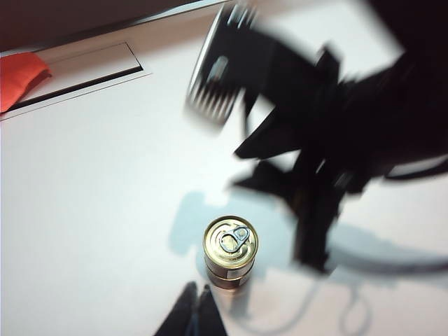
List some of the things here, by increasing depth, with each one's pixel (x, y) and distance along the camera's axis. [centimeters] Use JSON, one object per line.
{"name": "gold tin can", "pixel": [230, 243], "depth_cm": 30.9}
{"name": "orange cloth", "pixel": [20, 73], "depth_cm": 52.5}

